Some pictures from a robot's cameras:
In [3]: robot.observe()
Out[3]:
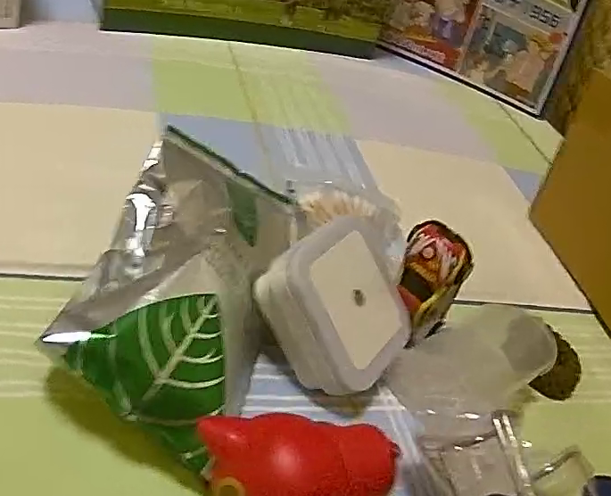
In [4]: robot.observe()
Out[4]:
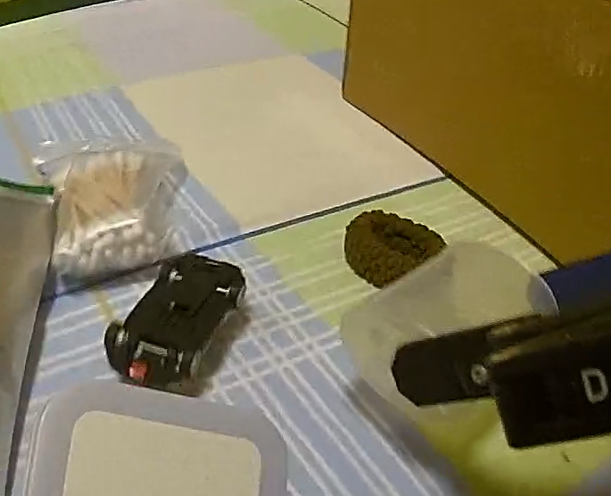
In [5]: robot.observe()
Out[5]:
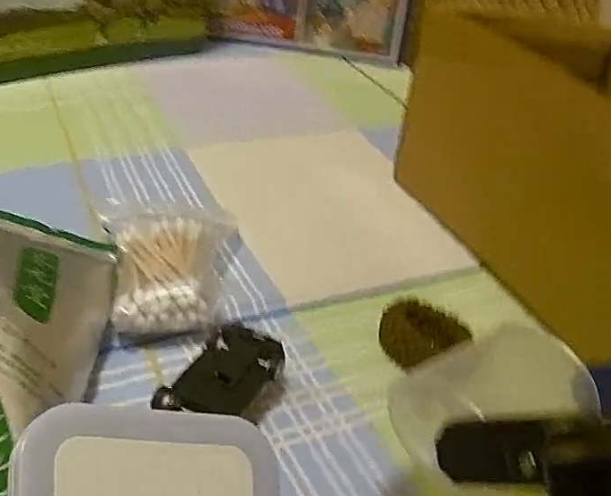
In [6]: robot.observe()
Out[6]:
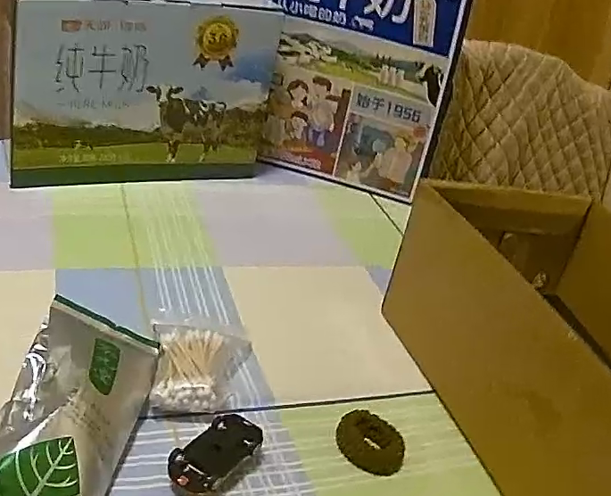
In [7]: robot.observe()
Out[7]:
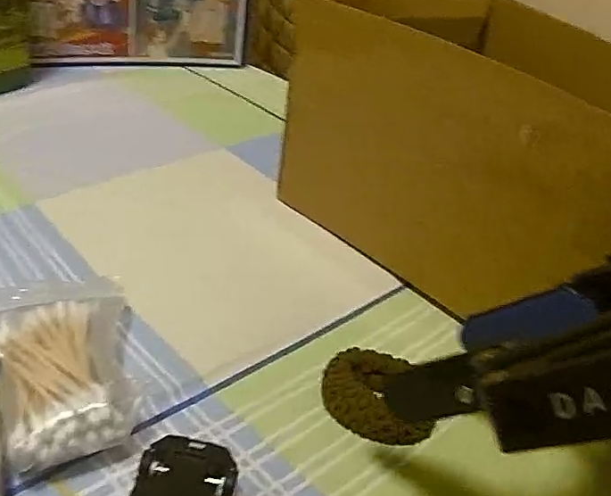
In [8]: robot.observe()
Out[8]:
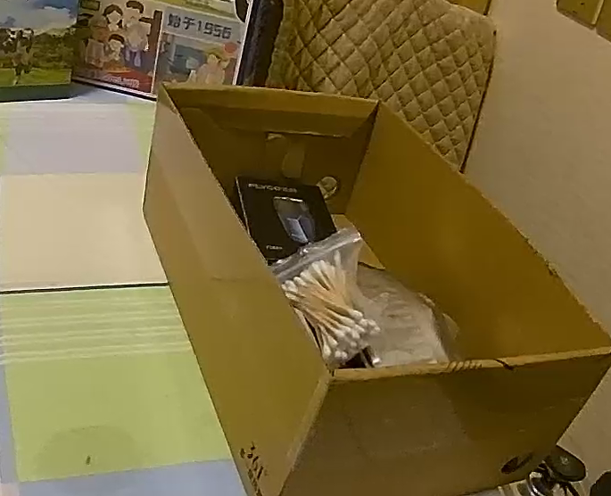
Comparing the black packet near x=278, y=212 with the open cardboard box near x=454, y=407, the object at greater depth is the black packet.
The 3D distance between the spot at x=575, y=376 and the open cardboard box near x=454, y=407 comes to 9.3 centimeters.
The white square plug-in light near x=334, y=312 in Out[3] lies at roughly 27.0 centimeters from the camera.
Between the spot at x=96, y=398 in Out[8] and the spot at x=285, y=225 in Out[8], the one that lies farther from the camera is the spot at x=285, y=225 in Out[8].
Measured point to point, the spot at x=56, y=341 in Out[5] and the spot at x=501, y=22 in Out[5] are 34.8 centimeters apart.
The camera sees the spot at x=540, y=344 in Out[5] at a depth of 22.4 centimeters.
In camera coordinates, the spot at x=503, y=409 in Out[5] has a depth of 19.2 centimeters.
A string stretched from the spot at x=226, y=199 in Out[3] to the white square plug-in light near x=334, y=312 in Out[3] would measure 7.6 centimeters.
